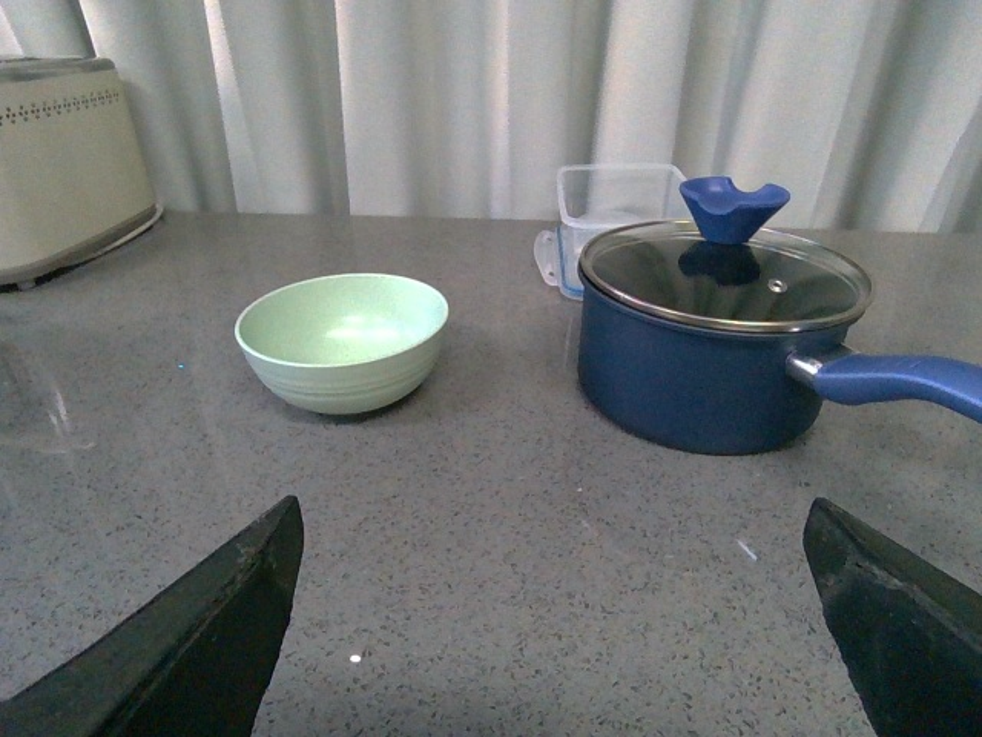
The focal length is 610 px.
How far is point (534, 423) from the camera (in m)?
0.39
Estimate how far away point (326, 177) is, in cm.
77.9
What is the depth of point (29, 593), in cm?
27.4
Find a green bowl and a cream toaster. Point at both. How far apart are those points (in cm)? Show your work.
Green bowl: pixel (342, 344), depth ≈ 45.0 cm
Cream toaster: pixel (77, 191), depth ≈ 61.2 cm
Gap across the image ≈ 35.1 cm
Depth gap = 61.2 − 45.0 = 16.2 cm
Straight-line distance = √(gap across the image² + depth gap²) = √(35.1² + 16.2²) = 38.7 cm
